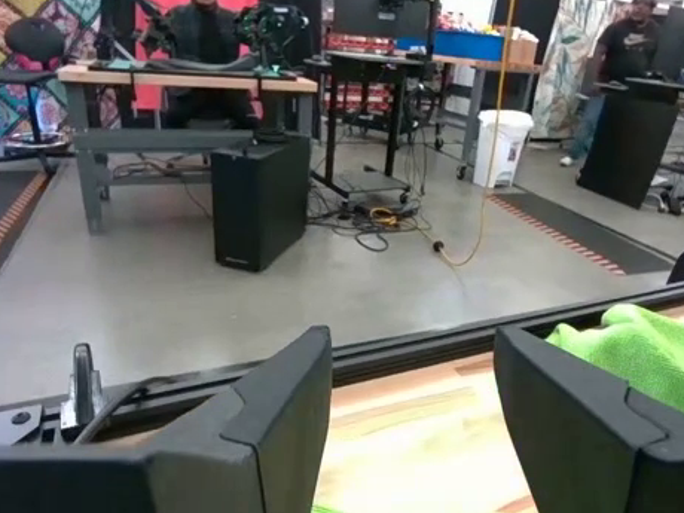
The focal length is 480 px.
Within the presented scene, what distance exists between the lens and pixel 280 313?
6.689ft

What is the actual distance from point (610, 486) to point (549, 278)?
2656mm

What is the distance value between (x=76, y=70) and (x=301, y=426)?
8.505 feet

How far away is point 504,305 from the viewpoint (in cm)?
221.0

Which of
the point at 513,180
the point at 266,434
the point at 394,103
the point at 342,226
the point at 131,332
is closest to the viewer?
the point at 266,434

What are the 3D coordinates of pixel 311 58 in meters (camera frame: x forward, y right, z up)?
(3.010, -0.183, 1.226)

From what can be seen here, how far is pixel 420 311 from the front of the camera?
6.993 feet

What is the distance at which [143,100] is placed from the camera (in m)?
2.64

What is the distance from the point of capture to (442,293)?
2.29 meters

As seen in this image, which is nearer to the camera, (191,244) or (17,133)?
(191,244)

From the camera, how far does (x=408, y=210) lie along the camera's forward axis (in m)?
3.21

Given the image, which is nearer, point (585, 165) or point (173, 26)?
point (173, 26)

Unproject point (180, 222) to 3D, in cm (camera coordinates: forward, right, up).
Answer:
(285.5, -92.8, 19.8)

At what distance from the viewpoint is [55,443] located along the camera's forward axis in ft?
0.94

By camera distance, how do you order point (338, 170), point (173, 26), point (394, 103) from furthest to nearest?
point (338, 170), point (394, 103), point (173, 26)

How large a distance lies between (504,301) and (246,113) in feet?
5.55

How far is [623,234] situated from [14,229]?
12.008 ft

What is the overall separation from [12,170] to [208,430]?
4.13 meters

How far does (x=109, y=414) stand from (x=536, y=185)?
4.25 metres

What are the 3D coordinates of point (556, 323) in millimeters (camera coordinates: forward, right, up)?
(448, 206, -64)

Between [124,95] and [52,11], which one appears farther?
[52,11]

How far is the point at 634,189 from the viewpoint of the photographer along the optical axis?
12.100 ft

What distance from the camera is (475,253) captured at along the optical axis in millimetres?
2721
